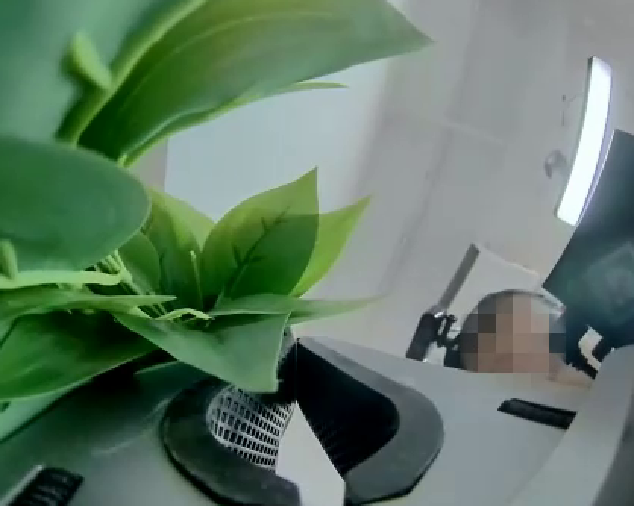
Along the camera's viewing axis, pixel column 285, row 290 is 0.4 ft out.
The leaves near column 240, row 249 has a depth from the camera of 0.4 ft.
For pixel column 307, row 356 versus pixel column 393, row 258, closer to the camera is pixel column 307, row 356.
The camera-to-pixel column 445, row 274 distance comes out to 6.1 ft.
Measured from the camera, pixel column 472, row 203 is 5.3 ft away.
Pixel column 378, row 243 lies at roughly 6.3 ft from the camera.
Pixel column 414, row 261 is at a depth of 6.2 ft.
